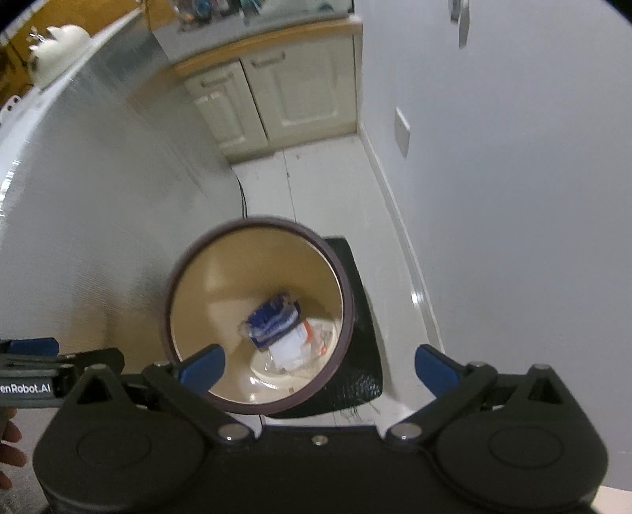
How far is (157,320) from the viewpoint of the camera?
1.409ft

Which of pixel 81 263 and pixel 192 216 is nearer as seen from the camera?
pixel 81 263

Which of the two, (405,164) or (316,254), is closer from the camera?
(316,254)

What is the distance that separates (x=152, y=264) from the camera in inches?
17.55

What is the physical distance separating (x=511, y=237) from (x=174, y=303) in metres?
0.465

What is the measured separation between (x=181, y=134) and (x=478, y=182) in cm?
67.0

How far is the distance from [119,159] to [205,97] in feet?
1.756

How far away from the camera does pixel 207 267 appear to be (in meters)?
0.410

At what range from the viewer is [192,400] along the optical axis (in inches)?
2.59

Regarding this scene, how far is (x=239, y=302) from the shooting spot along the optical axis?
0.530m

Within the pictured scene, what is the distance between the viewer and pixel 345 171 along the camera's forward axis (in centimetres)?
103.1

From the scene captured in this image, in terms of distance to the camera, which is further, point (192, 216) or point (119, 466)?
point (192, 216)

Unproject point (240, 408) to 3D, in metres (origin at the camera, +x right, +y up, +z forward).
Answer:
(-0.092, -0.150, 0.296)

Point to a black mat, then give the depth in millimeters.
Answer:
(365, 356), 568 millimeters

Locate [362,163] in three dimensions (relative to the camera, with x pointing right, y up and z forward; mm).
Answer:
(149, 411, 1037)

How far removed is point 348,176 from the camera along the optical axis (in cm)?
102.2

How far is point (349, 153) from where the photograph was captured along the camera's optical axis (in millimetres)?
1060

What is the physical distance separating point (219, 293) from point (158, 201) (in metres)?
0.225
